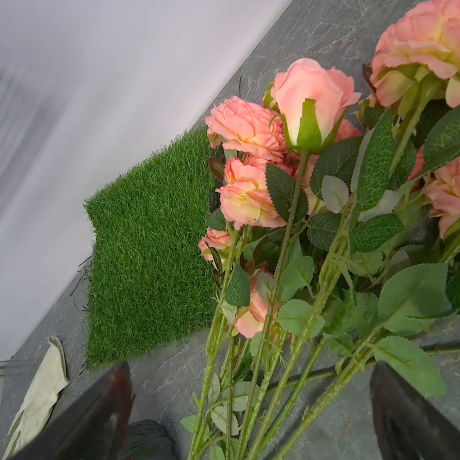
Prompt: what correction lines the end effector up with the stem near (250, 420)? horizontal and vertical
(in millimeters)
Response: right by 2 millimeters; down by 159 millimeters

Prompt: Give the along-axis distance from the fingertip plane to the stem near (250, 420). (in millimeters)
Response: 79 millimeters

